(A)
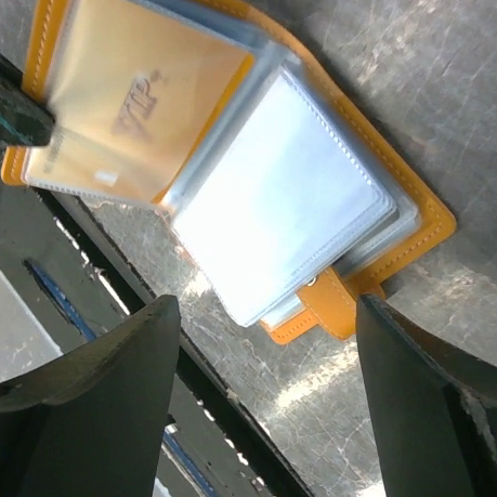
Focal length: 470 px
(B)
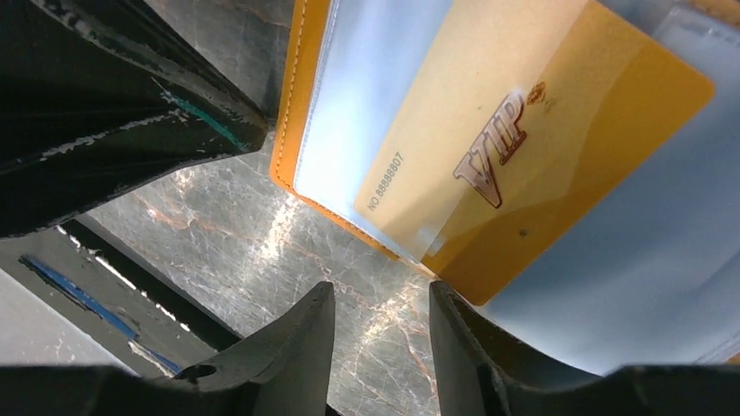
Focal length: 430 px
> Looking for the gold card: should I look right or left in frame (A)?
Left
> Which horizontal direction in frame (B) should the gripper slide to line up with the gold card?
Right
